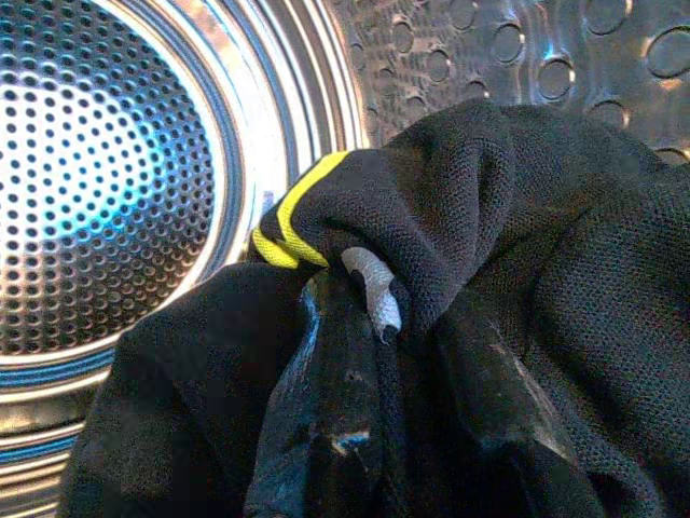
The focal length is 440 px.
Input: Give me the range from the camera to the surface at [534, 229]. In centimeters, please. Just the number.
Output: 9.4
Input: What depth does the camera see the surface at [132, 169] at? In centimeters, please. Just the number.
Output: 42.8
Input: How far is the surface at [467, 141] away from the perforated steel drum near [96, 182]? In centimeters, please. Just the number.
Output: 41.7
